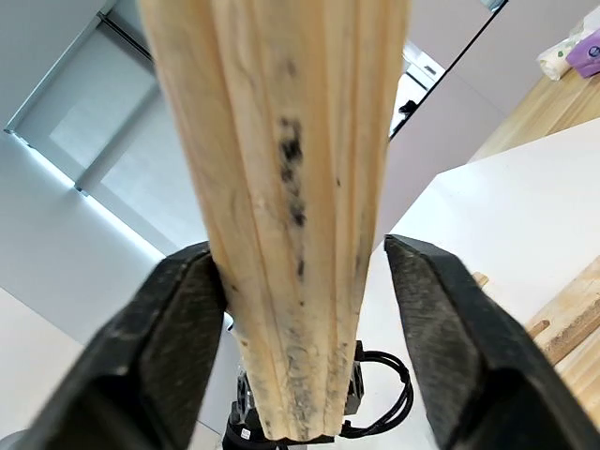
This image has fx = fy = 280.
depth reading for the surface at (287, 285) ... 7.6 cm
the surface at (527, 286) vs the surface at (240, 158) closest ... the surface at (240, 158)
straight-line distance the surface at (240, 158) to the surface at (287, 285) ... 3.5 cm
